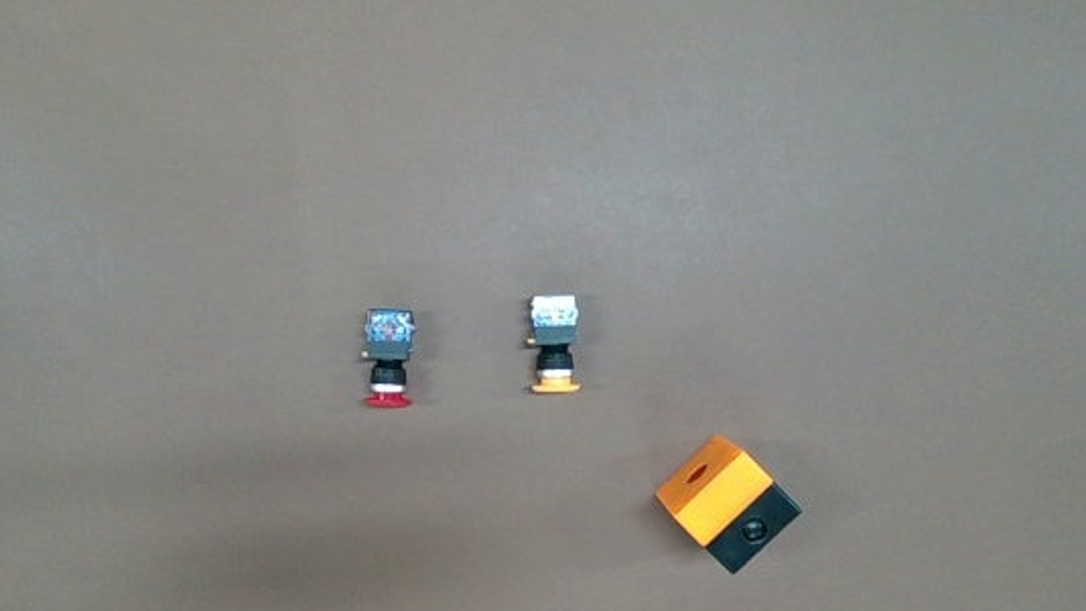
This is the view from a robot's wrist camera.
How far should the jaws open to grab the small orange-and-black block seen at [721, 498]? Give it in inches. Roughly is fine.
3 inches

